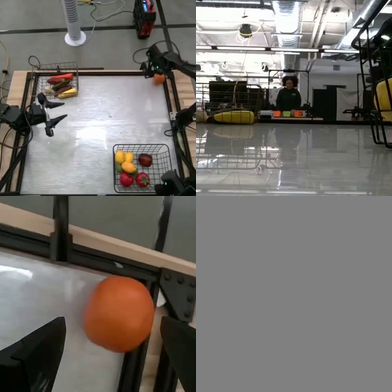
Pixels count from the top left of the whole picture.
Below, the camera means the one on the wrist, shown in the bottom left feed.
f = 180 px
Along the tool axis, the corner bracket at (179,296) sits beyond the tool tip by 0.12 meters.
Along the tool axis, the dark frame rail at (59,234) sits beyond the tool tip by 0.09 meters.
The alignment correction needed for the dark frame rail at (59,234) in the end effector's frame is 0.05 meters left and 0.05 meters up.
